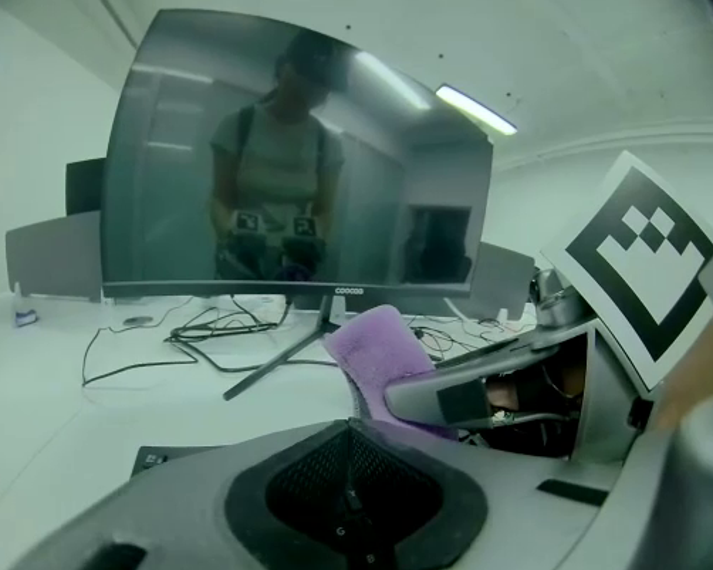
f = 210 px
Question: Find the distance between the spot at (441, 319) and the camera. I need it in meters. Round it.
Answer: The camera is 0.61 m from the spot at (441, 319).

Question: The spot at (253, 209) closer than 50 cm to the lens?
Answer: Yes.

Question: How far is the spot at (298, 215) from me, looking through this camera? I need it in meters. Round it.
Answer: Approximately 0.25 m.

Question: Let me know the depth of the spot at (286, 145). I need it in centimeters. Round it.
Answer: 22 cm from the camera.

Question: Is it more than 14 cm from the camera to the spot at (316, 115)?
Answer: Yes.

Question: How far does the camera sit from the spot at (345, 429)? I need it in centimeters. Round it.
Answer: Roughly 9 cm.

